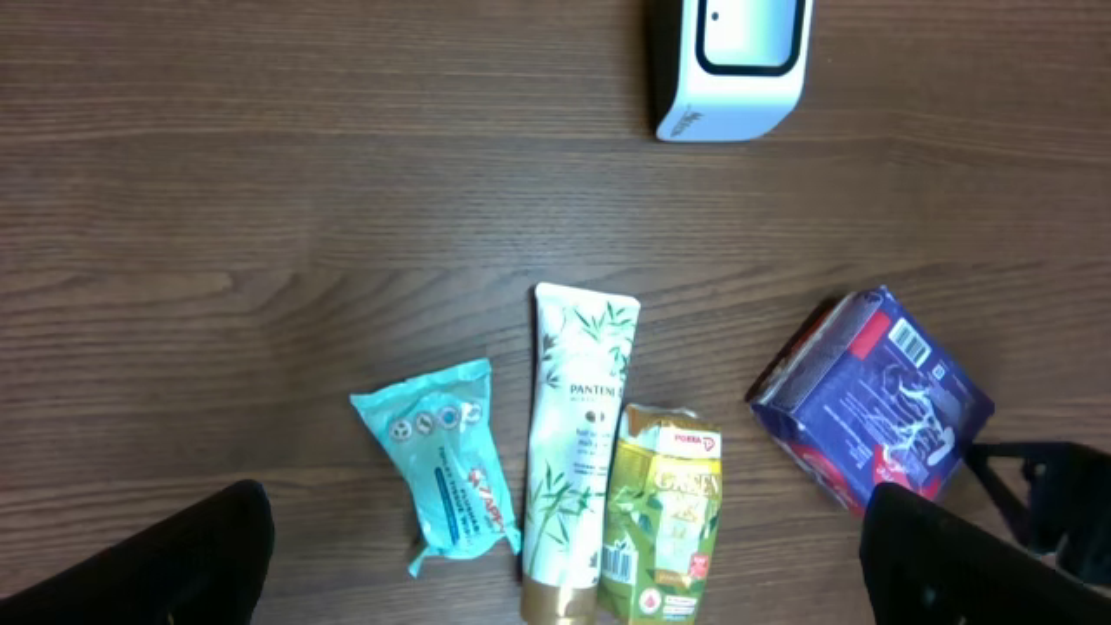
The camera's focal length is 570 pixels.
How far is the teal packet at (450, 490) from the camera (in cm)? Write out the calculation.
Physical size ≈ 11.5 cm
Edge pixels: (419, 378), (470, 558)
Size in pixels = √((470 - 419)² + (558 - 378)²) = 187 px
Distance = focal length × physical size / size in pixels = 570 × 11.5 / 187 = 35.1 cm
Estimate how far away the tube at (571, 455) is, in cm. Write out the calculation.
Physical size ≈ 5.3 cm
Edge pixels: (528, 453), (611, 457)
Size in pixels = √((611 - 528)² + (457 - 453)²) = 83 px
Distance = focal length × physical size / size in pixels = 570 × 5.3 / 83 = 36.4 cm
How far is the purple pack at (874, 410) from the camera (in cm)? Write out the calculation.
Physical size ≈ 12.2 cm
Edge pixels: (812, 472), (939, 346)
Size in pixels = √((939 - 812)² + (472 - 346)²) = 179 px
Distance = focal length × physical size / size in pixels = 570 × 12.2 / 179 = 38.8 cm
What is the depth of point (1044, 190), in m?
0.485
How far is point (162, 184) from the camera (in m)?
0.343
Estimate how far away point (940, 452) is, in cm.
37.8
